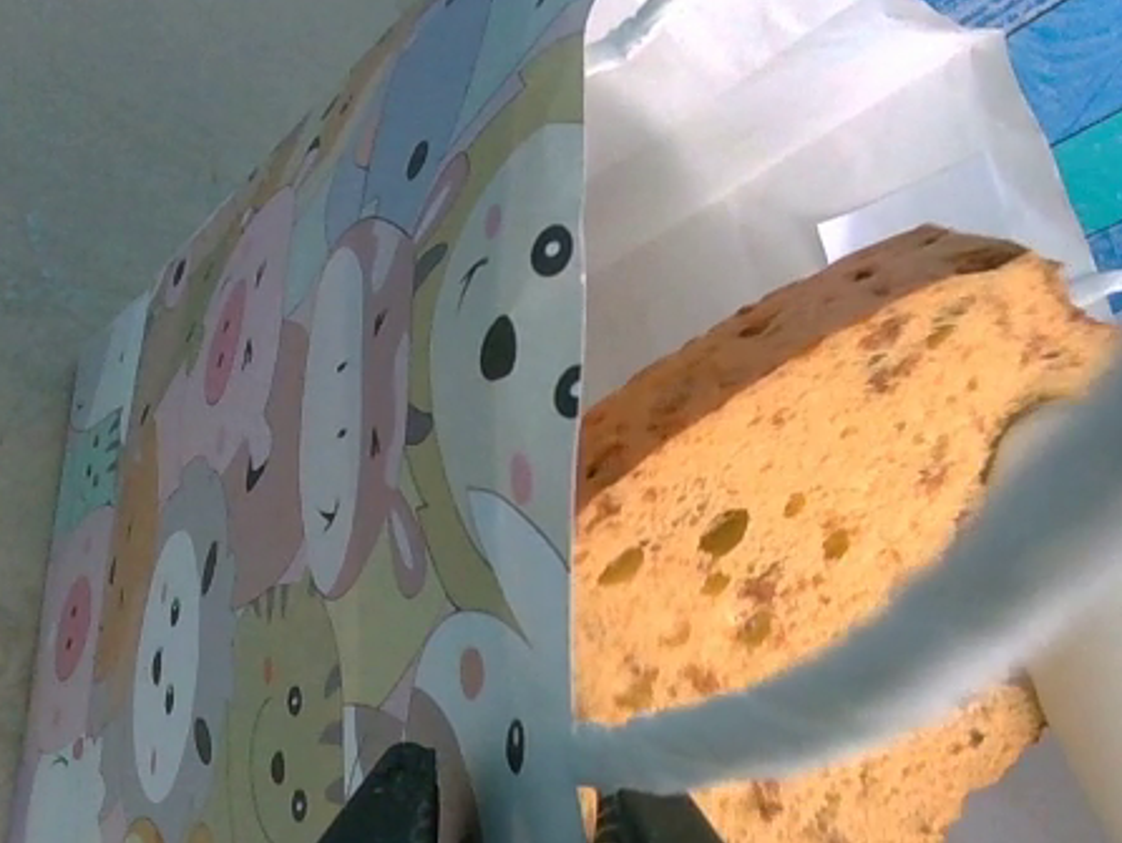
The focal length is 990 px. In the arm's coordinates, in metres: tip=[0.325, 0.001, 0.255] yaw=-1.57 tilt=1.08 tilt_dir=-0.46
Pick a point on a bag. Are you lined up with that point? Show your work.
Bag: pixel (330, 471)
Going straight down, the gripper lands at: (516, 787)
Offset right in the picture ≈ -0.001 m
Offset up in the picture ≈ 0.048 m
Picture right, in the arm's axes = (cos(yaw), sin(yaw)) = (cos(-1.57), sin(-1.57)) = (0.001, -1.000)
Picture up, in the arm's axes = (-sin(yaw), cos(yaw)) = (1.000, 0.001)
Move = offset right × picture right + offset up × picture up = -0.001 × (0.001, -1.000) + 0.048 × (1.000, 0.001) = (0.048, 0.001) m
New position = tip + move = (0.325, 0.001) + (0.048, 0.001) = (0.373, 0.002) m
Distance to move = √(0.048² + 0.001²) = 0.048 m
Lined up (within 0.02 m)? 0.048 ≥ 0.02, so no
